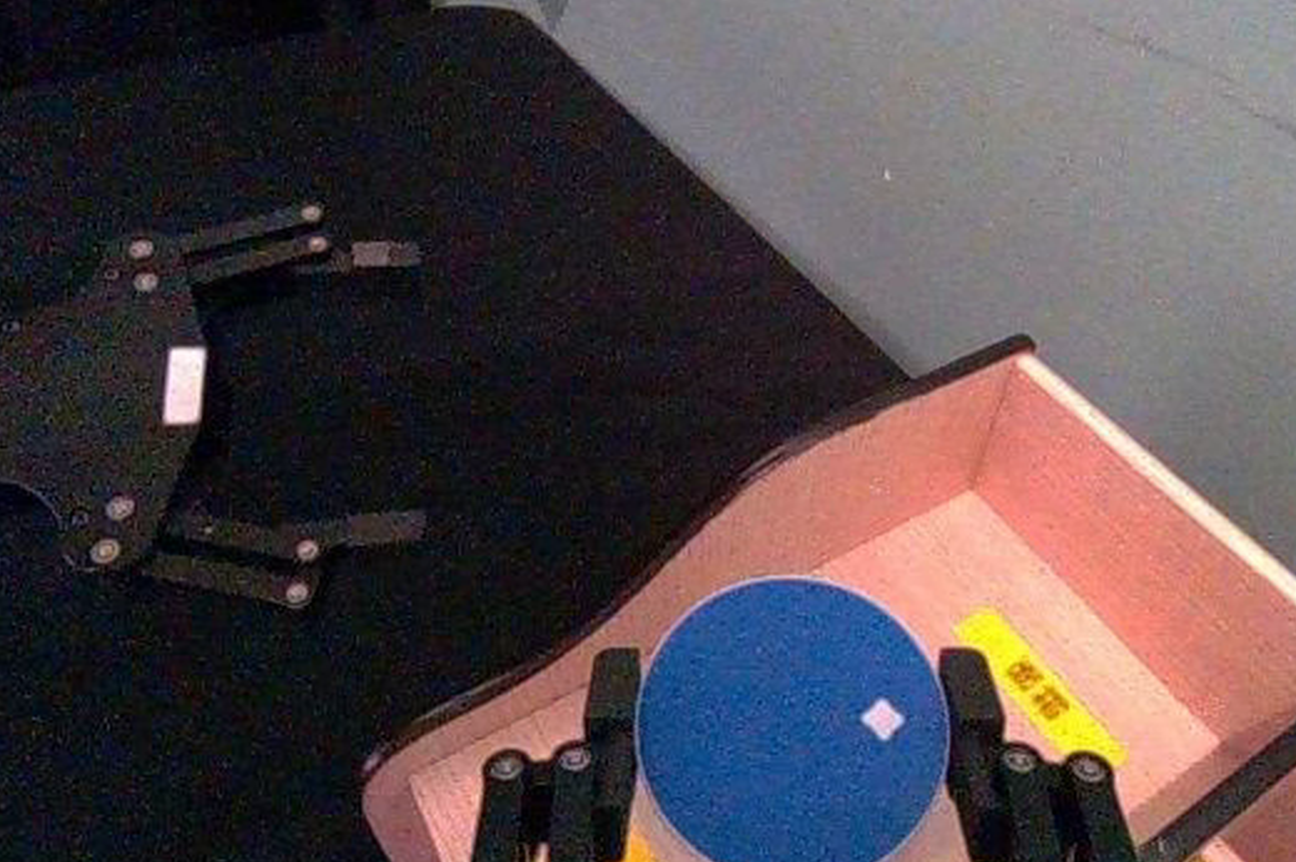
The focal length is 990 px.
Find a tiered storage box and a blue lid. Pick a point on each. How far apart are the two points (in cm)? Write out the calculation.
Tiered storage box: pixel (1150, 502), depth ≈ 23.2 cm
Blue lid: pixel (776, 723), depth ≈ 15.0 cm
Difference across the image ≈ 9.4 cm
Depth difference = 23.2 - 15.0 = 8.2 cm
Distance = sqrt(difference across the image^2 + depth difference^2) = sqrt(9.4^2 + 8.2^2) = 12.5 cm
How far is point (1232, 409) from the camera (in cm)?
31.9
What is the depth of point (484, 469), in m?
0.40
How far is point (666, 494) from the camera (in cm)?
39.4
